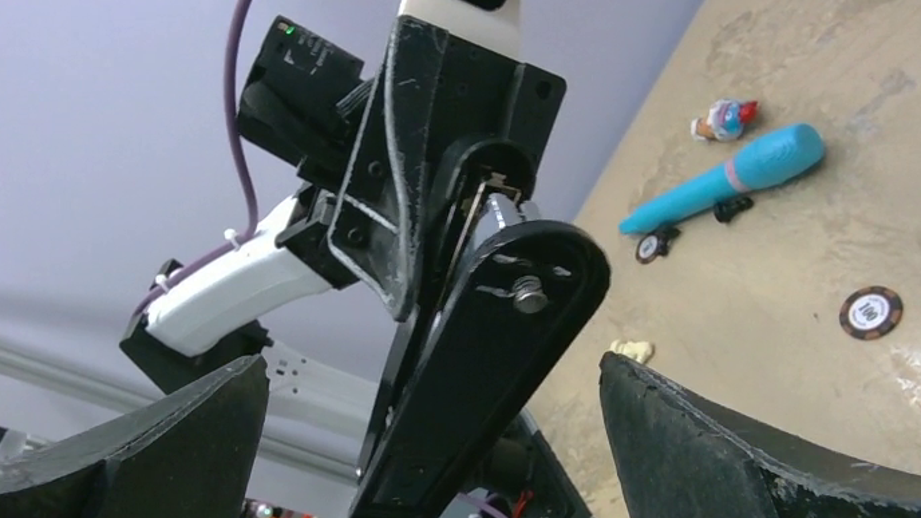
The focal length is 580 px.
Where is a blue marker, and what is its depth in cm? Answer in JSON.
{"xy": [781, 155], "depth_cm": 48.6}
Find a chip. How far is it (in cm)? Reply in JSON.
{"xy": [872, 311], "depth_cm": 40.2}
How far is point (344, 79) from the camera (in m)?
0.312
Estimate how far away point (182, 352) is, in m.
0.497
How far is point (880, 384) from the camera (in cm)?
38.1
